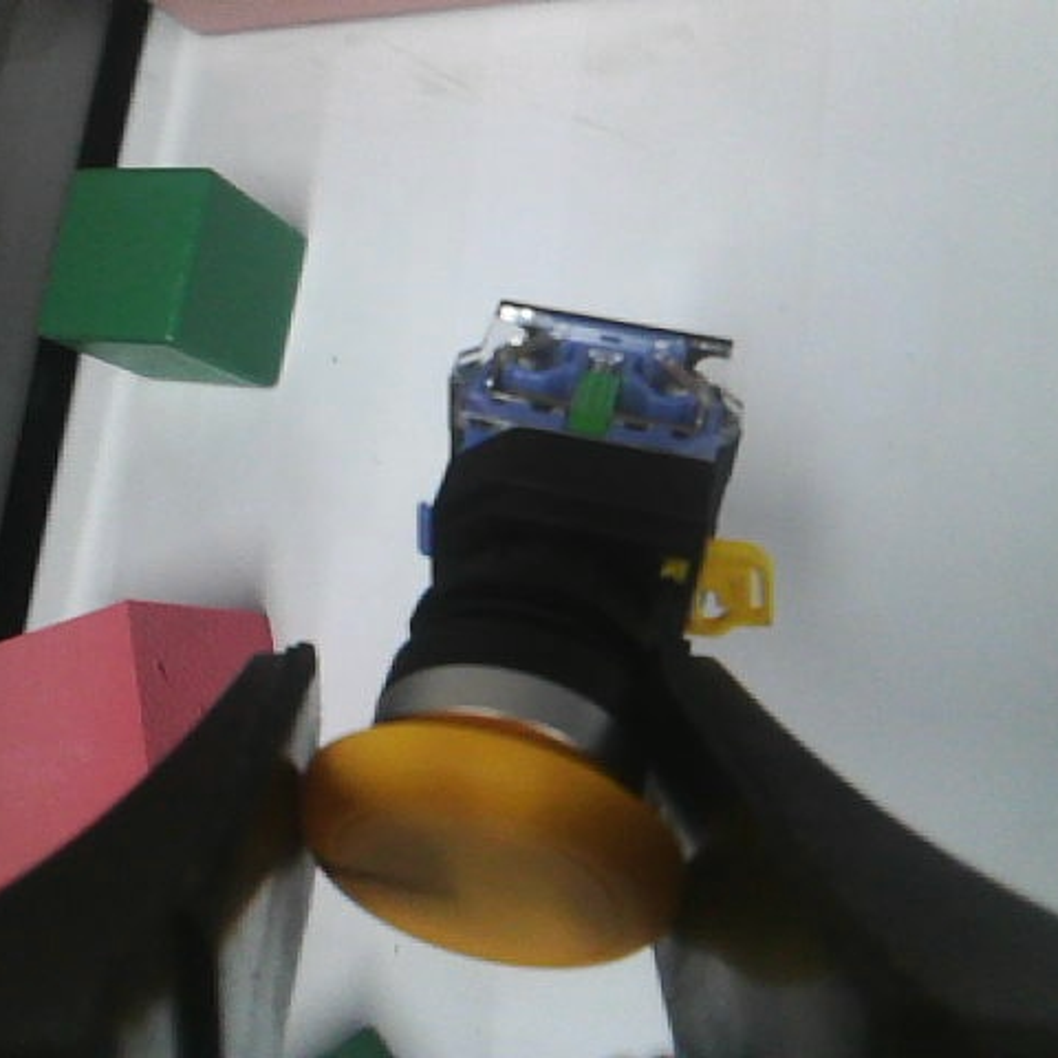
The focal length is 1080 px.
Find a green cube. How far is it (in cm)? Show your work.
Position in the image: (177, 274)
Edges: (58, 246), (294, 299)
Apparent size = sqrt((294 - 58)^2 + (299 - 246)^2) = 242 px
Real size: about 6.6 cm
Depth = focal length * real size / apparent size = 1080 * 6.6 / 242 = 29.5 cm
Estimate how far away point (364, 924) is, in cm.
28.5
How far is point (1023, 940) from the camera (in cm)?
6.4
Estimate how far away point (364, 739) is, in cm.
10.0
